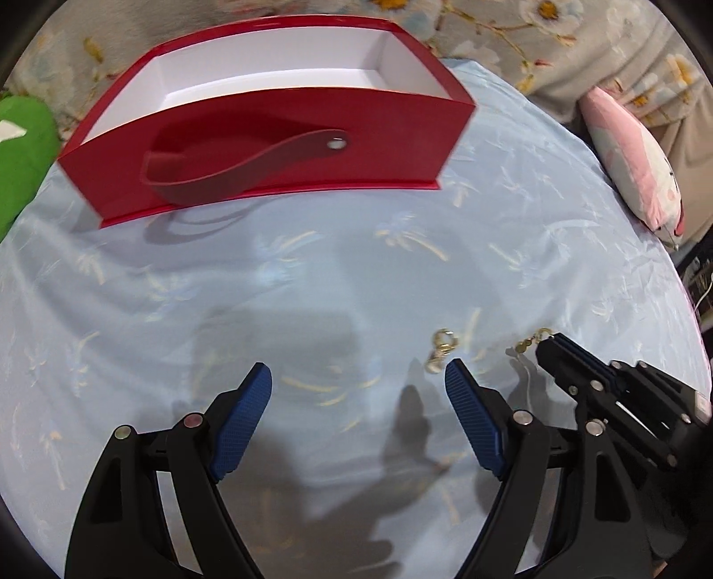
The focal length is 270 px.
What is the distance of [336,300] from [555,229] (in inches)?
9.74

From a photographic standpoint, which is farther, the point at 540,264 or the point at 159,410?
the point at 540,264

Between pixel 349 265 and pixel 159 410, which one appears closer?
pixel 159 410

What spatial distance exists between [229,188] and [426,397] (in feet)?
0.559

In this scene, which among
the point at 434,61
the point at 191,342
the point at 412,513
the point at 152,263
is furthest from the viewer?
the point at 434,61

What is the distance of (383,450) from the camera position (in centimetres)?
12.2

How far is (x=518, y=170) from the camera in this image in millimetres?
283

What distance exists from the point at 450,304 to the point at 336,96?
0.489 ft

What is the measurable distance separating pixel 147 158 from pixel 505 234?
0.922 feet

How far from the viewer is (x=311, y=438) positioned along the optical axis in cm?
12.2

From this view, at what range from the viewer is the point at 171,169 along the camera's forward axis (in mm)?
139

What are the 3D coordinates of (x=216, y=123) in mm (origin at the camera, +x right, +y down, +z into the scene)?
(-87, -104, 132)

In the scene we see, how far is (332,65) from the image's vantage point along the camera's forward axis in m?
0.291

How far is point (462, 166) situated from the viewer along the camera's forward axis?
25.9 centimetres

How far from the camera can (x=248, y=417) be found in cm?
8.7

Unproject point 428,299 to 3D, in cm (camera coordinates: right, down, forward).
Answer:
(4.6, 0.6, 17.1)

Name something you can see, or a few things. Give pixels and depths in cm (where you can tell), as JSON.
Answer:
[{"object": "red open box", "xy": [276, 129], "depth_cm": 15.0}, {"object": "pink cushion", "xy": [632, 164]}]

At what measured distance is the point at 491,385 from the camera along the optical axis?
145mm
